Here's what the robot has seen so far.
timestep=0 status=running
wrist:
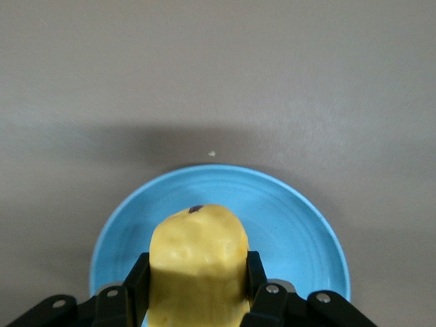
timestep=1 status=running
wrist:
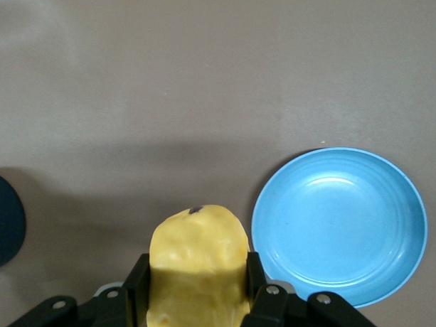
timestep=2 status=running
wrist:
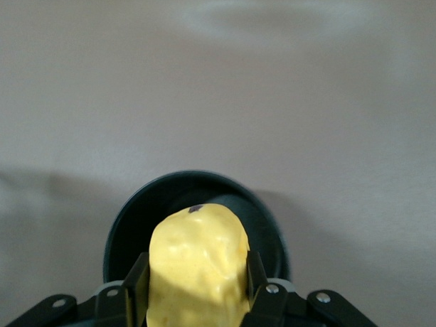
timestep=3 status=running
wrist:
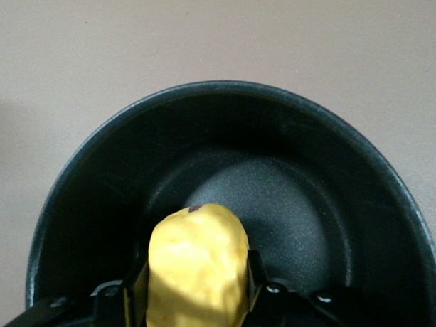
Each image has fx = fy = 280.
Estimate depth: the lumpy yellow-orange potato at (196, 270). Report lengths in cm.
13.2 cm.
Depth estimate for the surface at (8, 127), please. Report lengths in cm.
26.3 cm.
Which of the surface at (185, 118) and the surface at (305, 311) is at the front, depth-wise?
The surface at (305, 311).
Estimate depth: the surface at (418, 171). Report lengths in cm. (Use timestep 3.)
17.6 cm.
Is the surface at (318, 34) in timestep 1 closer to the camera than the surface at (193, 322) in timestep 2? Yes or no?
No.
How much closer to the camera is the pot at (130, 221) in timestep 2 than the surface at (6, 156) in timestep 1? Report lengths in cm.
13.1 cm.
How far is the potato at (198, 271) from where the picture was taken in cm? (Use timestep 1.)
12.8 cm.
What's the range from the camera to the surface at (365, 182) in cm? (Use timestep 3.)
11.9 cm.
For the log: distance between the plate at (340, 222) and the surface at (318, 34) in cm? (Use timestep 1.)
23.0 cm.
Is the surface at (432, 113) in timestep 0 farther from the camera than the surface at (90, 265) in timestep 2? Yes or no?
No.
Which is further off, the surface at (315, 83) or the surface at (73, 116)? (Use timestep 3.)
The surface at (73, 116).
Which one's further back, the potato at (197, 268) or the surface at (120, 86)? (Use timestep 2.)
The surface at (120, 86).
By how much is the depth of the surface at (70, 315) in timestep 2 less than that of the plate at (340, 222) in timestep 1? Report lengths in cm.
23.5 cm.
